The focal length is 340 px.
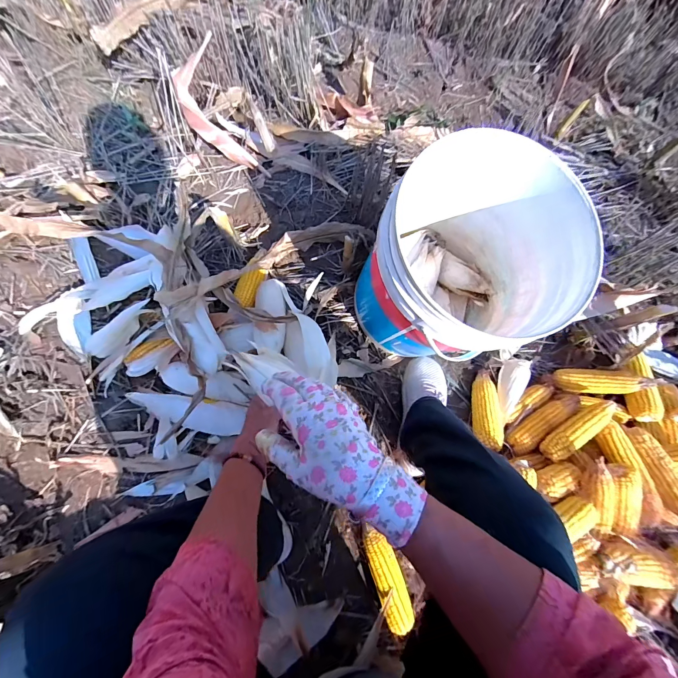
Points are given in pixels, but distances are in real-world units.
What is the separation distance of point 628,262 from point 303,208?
809 millimetres

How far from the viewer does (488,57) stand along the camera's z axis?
3.885 feet

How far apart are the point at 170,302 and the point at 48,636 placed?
1.476 feet

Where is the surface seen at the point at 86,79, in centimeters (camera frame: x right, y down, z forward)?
(-74.1, -76.2, 99.2)

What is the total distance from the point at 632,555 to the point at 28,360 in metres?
1.25

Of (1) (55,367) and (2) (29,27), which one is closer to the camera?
(1) (55,367)

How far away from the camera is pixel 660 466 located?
673 mm

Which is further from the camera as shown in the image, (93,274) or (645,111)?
(645,111)

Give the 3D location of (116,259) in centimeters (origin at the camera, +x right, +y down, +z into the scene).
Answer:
(-53.9, -19.3, 81.9)

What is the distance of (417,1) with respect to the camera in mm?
1153

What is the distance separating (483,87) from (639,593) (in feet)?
4.87

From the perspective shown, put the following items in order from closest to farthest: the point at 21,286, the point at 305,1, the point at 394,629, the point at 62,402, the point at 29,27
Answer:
the point at 394,629, the point at 62,402, the point at 21,286, the point at 29,27, the point at 305,1

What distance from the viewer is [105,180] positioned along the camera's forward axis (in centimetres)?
86.3

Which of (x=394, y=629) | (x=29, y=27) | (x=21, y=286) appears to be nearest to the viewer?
(x=394, y=629)

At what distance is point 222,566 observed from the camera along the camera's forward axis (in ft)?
1.02

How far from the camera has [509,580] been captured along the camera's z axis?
0.821 ft

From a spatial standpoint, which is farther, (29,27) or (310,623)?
(29,27)

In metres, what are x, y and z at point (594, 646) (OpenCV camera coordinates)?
(0.169, 0.204, 0.224)

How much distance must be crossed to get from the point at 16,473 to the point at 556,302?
3.453ft

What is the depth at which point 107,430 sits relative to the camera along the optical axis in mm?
697

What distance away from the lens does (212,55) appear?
0.90 metres

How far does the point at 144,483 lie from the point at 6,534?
260mm

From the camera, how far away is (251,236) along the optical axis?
87.2 cm
